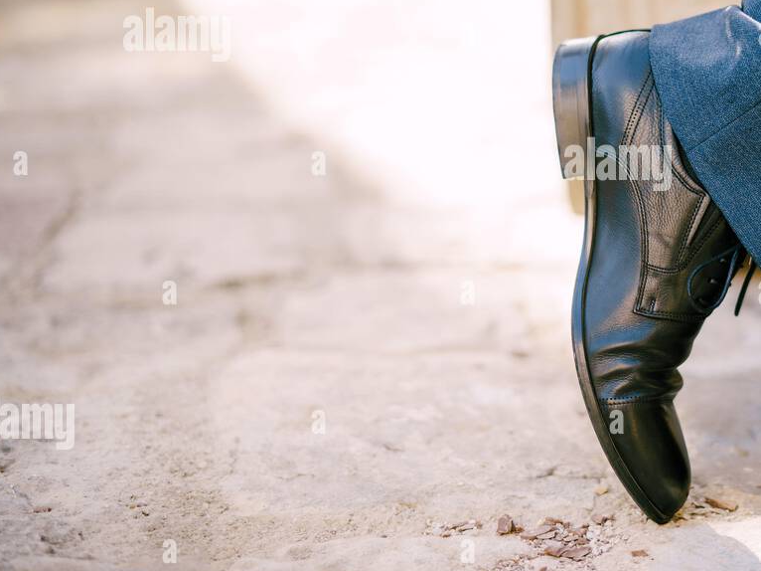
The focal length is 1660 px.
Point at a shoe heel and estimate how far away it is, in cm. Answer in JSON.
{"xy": [571, 103], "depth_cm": 93.6}
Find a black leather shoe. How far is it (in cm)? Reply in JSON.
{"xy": [642, 260], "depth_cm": 91.5}
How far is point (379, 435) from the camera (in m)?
1.027
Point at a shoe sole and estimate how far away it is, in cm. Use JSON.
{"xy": [574, 139], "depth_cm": 93.5}
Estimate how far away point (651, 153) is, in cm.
91.0
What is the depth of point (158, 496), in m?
0.940
